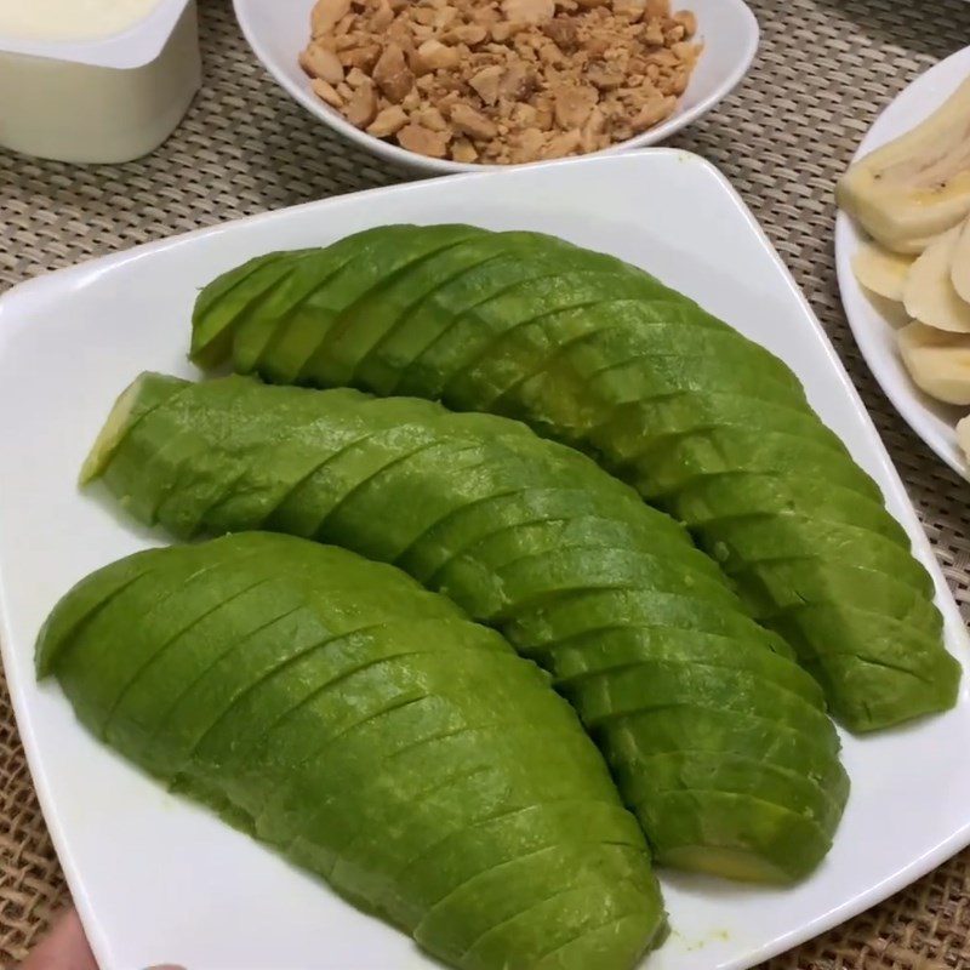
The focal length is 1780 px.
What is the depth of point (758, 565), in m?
0.380
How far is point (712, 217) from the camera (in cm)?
44.4
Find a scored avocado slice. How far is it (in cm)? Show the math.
Position in the image: (661, 427)
Endpoints: (388, 227), (958, 663)
Size in pixels = √((958 - 388)² + (663 - 227)²) = 718 px
Real size ≈ 15.7 cm
Depth = focal length · real size / size in pixels = 1780 · 15.7 / 718 = 38.9 cm
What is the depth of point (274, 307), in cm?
39.8
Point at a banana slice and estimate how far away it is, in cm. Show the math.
Position in the image: (882, 270)
Endpoints: (857, 252), (903, 285)
Size in pixels = √((903 - 857)² + (285 - 252)²) = 57 px
Real size ≈ 1.4 cm
Depth = focal length · real size / size in pixels = 1780 · 1.4 / 57 = 43.7 cm
